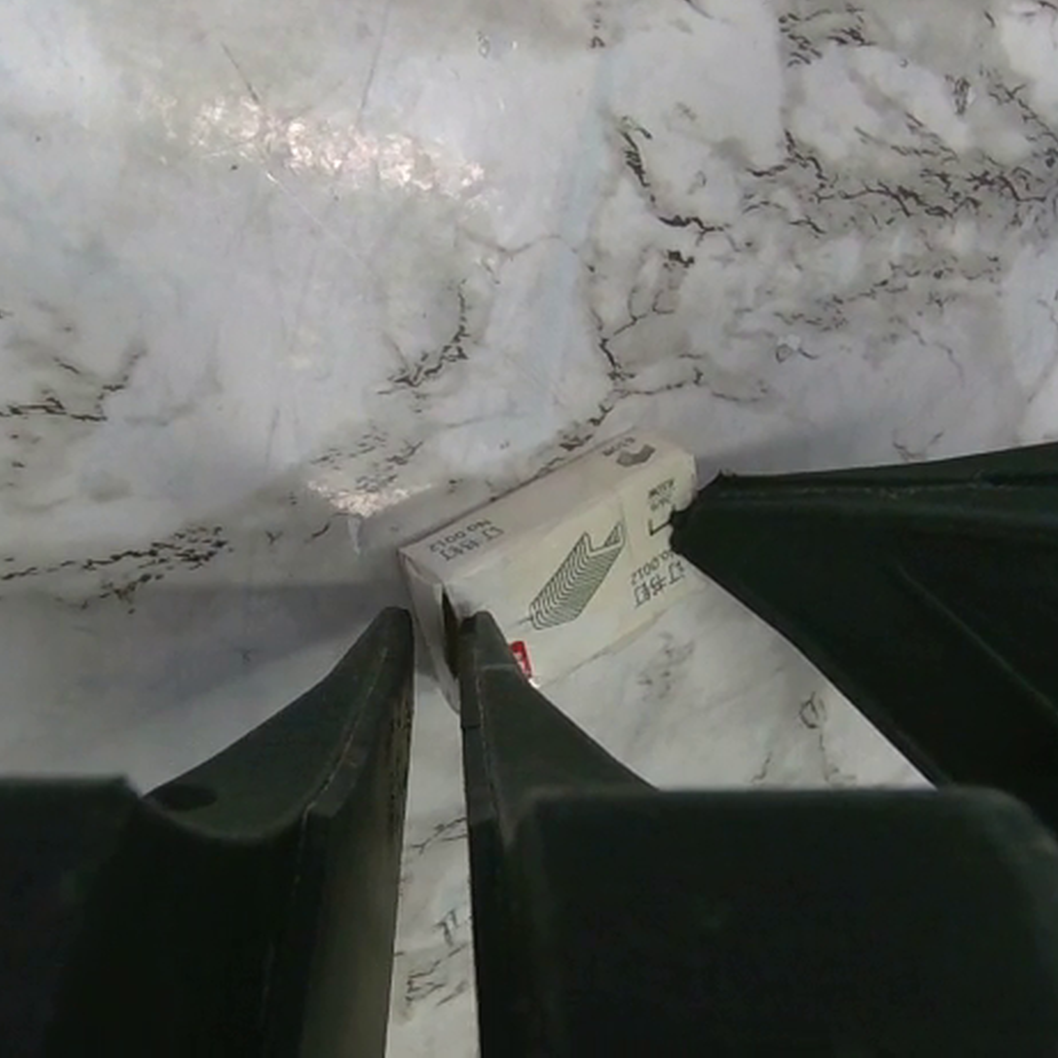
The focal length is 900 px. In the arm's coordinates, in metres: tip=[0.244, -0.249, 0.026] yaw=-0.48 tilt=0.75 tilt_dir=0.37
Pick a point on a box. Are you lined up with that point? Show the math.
Box: pixel (571, 564)
Spot straight below the gripper: (428, 627)
Gap right in the picture ≈ 0.027 m
Gap up in the picture ≈ 0.007 m
Picture right, in the arm's axes = (cos(yaw), sin(yaw)) = (cos(-0.48), sin(-0.48)) = (0.887, -0.462)
Picture up, in the arm's axes = (-sin(yaw), cos(yaw)) = (0.462, 0.887)
Move = gap right × picture right + gap up × picture up = 0.027 × (0.887, -0.462) + 0.007 × (0.462, 0.887) = (0.027, -0.006) m
Target = tip + move = (0.244, -0.249) + (0.027, -0.006) = (0.271, -0.255) m
Distance to move = √(0.027² + (-0.006)²) = 0.028 m
Lined up (within 0.02 m)? 0.028 ≥ 0.02, so no
